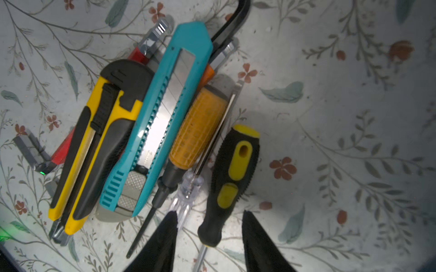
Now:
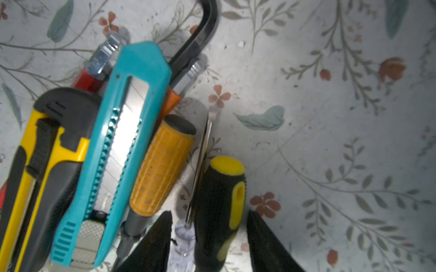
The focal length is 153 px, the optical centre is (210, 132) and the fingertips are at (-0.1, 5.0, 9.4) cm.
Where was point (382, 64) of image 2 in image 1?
[392, 46]
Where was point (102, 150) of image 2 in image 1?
[152, 110]
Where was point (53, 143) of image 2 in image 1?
[114, 104]
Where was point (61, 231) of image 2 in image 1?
[111, 179]
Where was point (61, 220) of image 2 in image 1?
[112, 169]
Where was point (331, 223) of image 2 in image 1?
[342, 186]
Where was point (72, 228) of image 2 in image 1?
[120, 176]
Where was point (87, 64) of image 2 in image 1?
[138, 44]
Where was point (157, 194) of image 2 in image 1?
[194, 149]
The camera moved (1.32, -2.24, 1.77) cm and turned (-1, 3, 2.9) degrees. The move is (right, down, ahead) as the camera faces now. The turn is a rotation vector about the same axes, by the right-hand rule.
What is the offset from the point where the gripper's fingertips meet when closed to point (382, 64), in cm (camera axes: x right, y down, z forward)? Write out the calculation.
Match in image 1: (392, 46)
Lens distortion: small, but non-square pixels can throw off triangulation
Estimated depth ≈ 7.8 cm
Right of the camera ≈ 8.8 cm
Down from the camera ≈ -3.3 cm
From the fingertips = (right, down, depth) - fingertips = (8.8, -3.3, 7.8) - (-0.1, 5.0, 9.4) = (8.9, -8.3, -1.6) cm
If I closed now, would that point be between the fingertips? no
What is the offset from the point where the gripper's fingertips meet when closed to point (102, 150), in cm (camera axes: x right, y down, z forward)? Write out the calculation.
Match in image 1: (152, 110)
Lens distortion: small
With the camera's turn undone = (152, 110) rotated by (1, -3, -2.9) degrees = (141, 110)
Shift in y = 110 - 150 = -40 px
Pixels from centre = 110 - 132 = -22 px
Depth = (focal length × move down - pixels from centre × move ahead) / shift = (153 × (-2.24) - (-22) × 1.77) / (-40) = (-342.72 - (-38.94)) / (-40) = -303.78 / (-40) = 7.6 cm
Right of the camera = (x - centre x) × depth / focal length = (102 - 210) × 7.6 / 153 = -5.4 cm
Down from the camera = (y - centre y) × depth / focal length = (150 - 132) × 7.6 / 153 = 0.9 cm
From the fingertips = (right, down, depth) - fingertips = (-5.4, 0.9, 7.6) - (-0.1, 5.0, 9.4) = (-5.3, -4.1, -1.8) cm
If I closed now, would that point be between the fingertips? no
